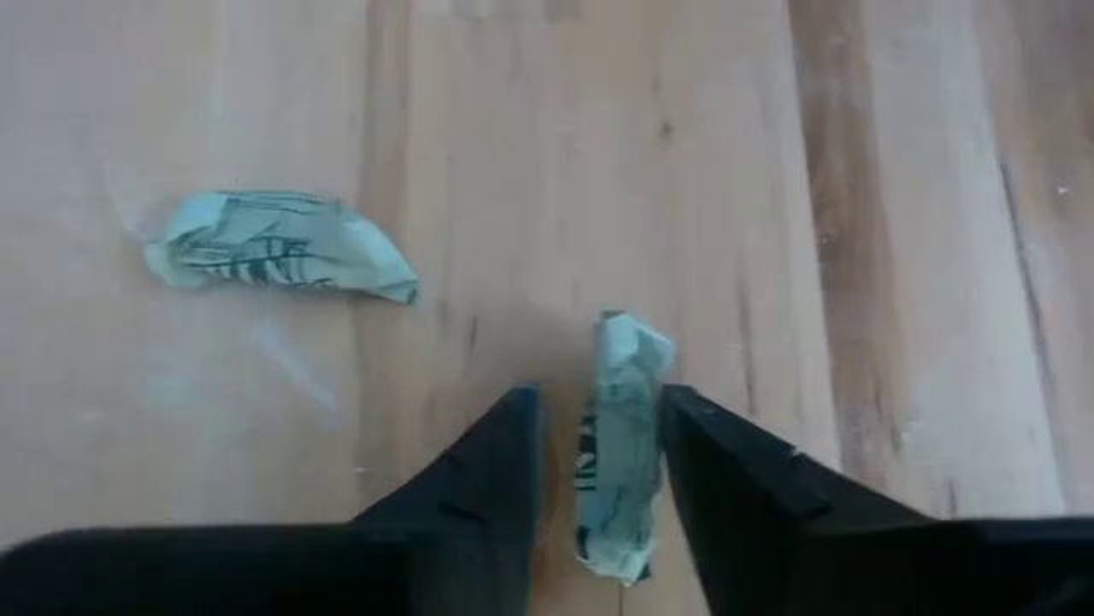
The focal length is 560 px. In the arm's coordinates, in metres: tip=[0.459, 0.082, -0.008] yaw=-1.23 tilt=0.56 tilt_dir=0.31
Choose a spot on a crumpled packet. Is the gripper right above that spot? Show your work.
Crumpled packet: pixel (619, 447)
Spot straight below the gripper: (605, 404)
Gap right in the picture ~ 0.000 m
Gap up in the picture ~ -0.007 m
Picture right, in the arm's axes = (cos(yaw), sin(yaw)) = (cos(-1.23), sin(-1.23)) = (0.334, -0.942)
Picture up, in the arm's axes = (-sin(yaw), cos(yaw)) = (0.942, 0.334)
Move = gap right * picture right + gap up * picture up = 0.000 * (0.334, -0.942) + (-0.007) * (0.942, 0.334) = (-0.007, -0.002) m
Goal = tip + move = (0.459, 0.082) + (-0.007, -0.002) = (0.452, 0.080) m
Distance to move = sqrt((-0.007)**2 + (-0.002)**2) = 0.007 m
Lined up (within 0.02 m)? 0.007 < 0.02, so yes
